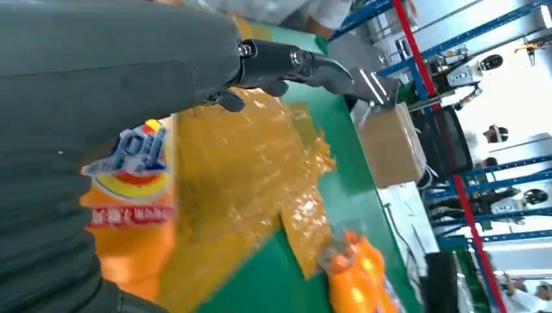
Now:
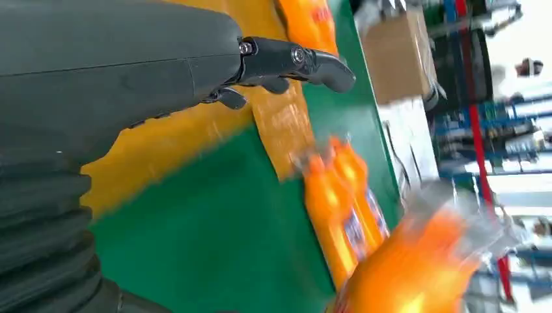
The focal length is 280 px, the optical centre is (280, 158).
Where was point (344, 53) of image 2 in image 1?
[343, 144]
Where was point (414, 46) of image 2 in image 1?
[406, 138]
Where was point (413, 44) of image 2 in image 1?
[404, 136]
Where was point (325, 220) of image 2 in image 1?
out of view
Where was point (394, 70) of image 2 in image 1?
[389, 156]
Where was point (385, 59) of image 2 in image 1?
[380, 147]
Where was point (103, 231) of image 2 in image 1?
out of view
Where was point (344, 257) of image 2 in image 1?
out of view
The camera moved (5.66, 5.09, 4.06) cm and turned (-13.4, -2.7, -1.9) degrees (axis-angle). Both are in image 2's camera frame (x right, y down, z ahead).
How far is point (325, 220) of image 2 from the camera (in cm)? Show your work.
In image 1: out of view, so can't triangulate
Estimated depth: about 40.9 cm
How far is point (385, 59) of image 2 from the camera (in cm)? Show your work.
In image 1: (380, 147)
Lens distortion: small
With the camera's turn undone = (380, 147) rotated by (13.4, 2.7, 1.9) degrees = (401, 83)
Shift in y = 83 - 59 = 24 px
Pixels from centre = 83 - 158 = -75 px
Depth = (focal length * move down - pixels from centre * move ahead) / shift = (280 * 5.09 - (-75) * 4.06) / 24 = (1425.2 - (-304.5)) / 24 = 1729.7 / 24 = 72.1 cm
